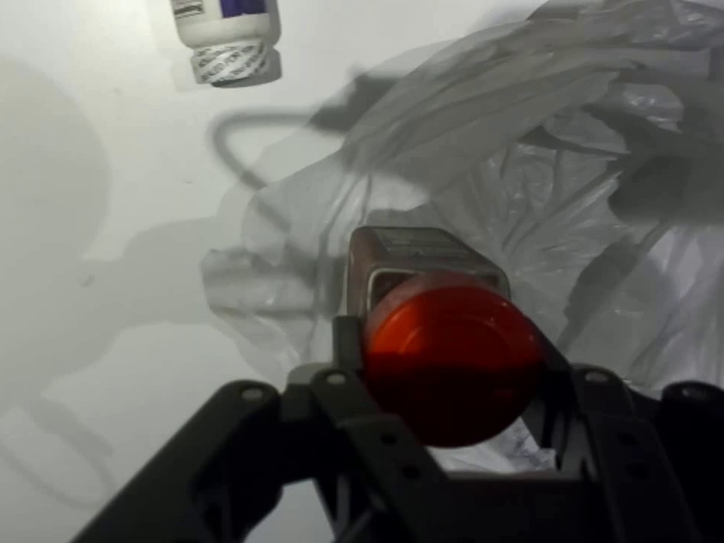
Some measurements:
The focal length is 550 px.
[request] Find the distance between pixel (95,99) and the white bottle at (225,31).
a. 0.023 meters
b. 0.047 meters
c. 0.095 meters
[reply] c
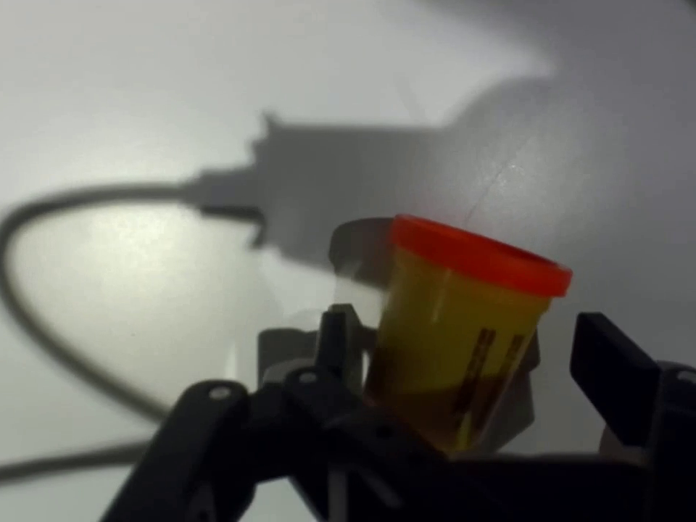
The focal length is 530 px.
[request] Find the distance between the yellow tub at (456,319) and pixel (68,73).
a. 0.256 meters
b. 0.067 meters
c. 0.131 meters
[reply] c
